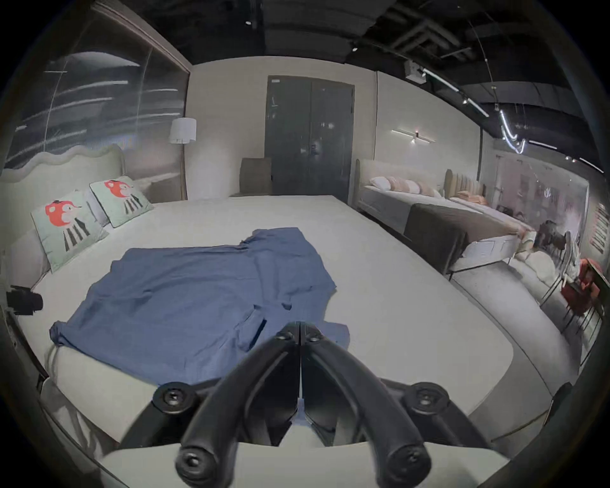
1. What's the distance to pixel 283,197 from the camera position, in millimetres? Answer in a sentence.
Relative to the camera, pixel 283,197 sits at a depth of 1316 mm.
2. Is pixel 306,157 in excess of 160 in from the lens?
No.
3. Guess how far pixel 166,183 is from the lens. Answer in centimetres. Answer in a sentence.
Pixel 166,183 lies at roughly 193.4 cm from the camera.
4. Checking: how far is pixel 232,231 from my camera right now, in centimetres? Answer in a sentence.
Measured from the camera, pixel 232,231 is 65.2 cm away.
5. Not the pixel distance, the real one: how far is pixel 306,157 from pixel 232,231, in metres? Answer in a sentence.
From pixel 306,157 to pixel 232,231 it is 2.521 m.
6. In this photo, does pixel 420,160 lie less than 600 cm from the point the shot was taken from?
Yes.
